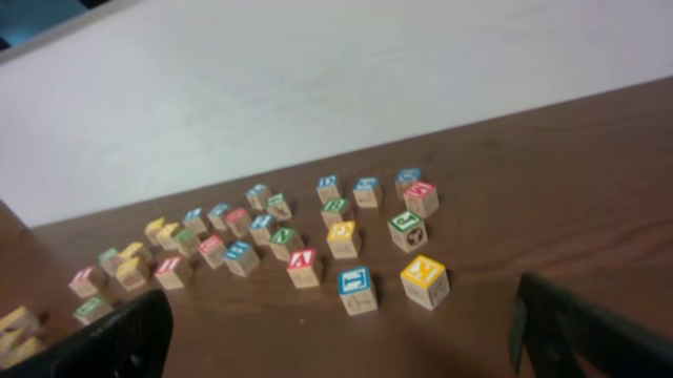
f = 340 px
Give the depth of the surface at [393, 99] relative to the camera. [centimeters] It's 58.6 centimeters away.
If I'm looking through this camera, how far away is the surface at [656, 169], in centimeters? Roughly 36.2 centimeters from the viewpoint.
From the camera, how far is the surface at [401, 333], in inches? Around 11.7 inches.
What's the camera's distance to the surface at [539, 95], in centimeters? Around 55.1 centimeters.
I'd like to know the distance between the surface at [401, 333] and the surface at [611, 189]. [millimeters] My estimate is 274 millimeters.
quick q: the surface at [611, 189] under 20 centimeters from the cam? no
